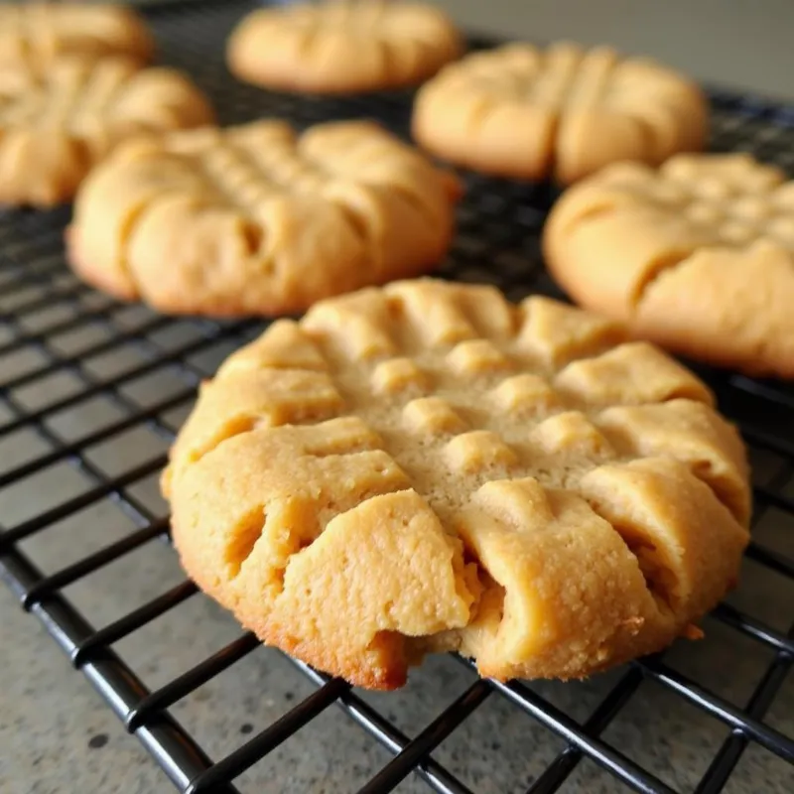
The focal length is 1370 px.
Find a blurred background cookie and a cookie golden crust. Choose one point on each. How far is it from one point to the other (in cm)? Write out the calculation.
Blurred background cookie: pixel (259, 218), depth ≈ 21.0 cm
Cookie golden crust: pixel (456, 486), depth ≈ 15.8 cm
Gap in the image plane ≈ 4.7 cm
Depth gap = 21.0 − 15.8 = 5.2 cm
Total distance = √(gap in the image plane² + depth gap²) = √(4.7² + 5.2²) = 7.0 cm
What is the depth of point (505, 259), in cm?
23.6
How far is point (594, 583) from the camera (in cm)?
14.9
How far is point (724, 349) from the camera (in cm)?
19.4
